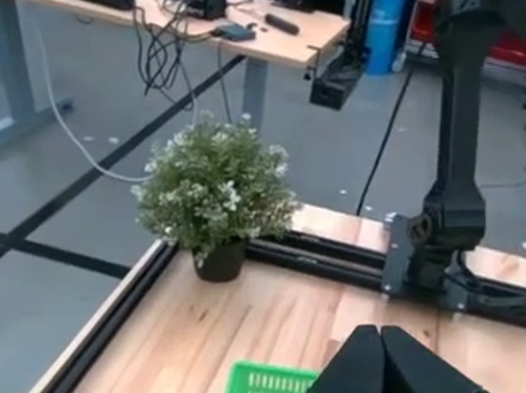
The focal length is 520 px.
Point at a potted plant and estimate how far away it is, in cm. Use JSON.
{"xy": [217, 195], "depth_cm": 60.5}
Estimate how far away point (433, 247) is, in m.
0.706
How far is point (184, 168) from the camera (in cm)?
60.1
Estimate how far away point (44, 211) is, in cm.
217.1
